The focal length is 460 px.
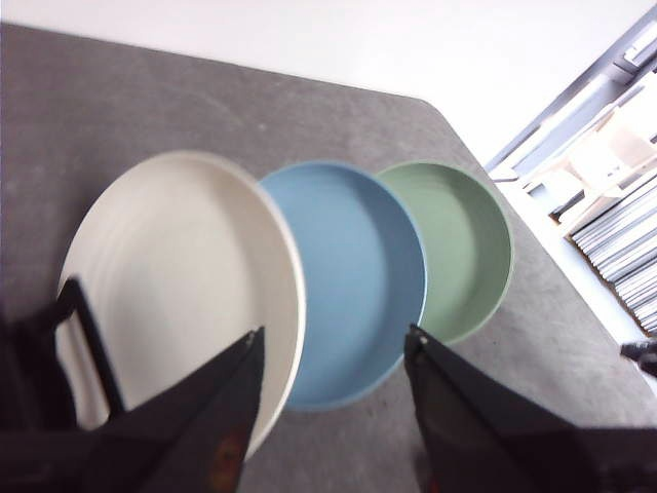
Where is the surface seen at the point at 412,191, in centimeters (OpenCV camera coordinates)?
(8.4, -6.2, 51.9)

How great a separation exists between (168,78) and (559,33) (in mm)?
893

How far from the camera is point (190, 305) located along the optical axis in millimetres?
316

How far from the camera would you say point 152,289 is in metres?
0.33

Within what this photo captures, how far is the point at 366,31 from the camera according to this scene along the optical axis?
78.8 centimetres

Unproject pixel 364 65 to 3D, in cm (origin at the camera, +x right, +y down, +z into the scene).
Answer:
(5.2, -33.4, 85.7)

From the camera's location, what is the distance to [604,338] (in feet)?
2.80

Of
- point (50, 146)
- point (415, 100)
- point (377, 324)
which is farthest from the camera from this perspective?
point (415, 100)

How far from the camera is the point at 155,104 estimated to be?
0.57 meters

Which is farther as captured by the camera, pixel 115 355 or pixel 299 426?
pixel 299 426

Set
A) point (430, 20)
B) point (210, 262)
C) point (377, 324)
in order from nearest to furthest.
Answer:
point (210, 262), point (377, 324), point (430, 20)

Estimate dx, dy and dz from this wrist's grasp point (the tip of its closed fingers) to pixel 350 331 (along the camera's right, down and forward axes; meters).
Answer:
(0.012, 0.042, 0.249)

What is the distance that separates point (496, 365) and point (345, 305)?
336 mm

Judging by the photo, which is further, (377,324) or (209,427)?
(377,324)

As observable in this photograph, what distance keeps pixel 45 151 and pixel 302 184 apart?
9.80 inches

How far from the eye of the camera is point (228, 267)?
1.002ft

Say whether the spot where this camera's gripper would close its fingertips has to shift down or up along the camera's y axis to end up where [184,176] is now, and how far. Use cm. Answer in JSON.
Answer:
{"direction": "up", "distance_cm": 7.5}

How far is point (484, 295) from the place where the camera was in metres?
0.47

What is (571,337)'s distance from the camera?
788mm

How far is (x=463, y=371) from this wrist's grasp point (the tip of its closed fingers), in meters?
0.04

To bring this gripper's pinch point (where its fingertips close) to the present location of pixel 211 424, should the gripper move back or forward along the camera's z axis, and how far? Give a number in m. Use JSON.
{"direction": "back", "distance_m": 0.042}

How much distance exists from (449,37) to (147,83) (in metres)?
0.59

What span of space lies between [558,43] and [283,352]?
1.14 m

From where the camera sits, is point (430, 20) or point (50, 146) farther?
point (430, 20)

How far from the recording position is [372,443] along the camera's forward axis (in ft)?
1.48

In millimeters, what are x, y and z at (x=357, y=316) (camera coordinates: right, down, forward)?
(18, 57, 383)

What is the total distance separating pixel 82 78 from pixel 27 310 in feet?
0.97
